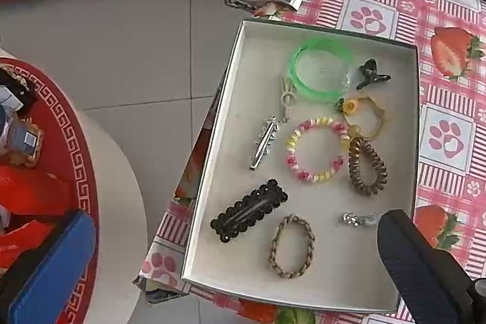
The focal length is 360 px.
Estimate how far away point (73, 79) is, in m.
1.08
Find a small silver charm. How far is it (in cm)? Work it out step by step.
Position in the image: (271, 126)
Edge pixels: (255, 169), (275, 116)
Apparent size = √((275 - 255)² + (169 - 116)²) = 57 px
Actual size ≈ 6.1 cm
Distance from the camera = focal length · actual size / apparent size = 360 · 6.1 / 57 = 38.5 cm
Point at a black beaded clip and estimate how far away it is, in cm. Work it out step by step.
Position in the image: (252, 207)
Edge pixels: (217, 233), (280, 187)
Apparent size = √((280 - 217)² + (233 - 187)²) = 78 px
Actual size ≈ 7.9 cm
Distance from the camera = focal length · actual size / apparent size = 360 · 7.9 / 78 = 36.5 cm
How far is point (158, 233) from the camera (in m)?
0.33
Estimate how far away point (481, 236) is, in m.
0.32
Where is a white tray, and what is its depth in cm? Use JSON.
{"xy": [346, 278], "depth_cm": 31.7}
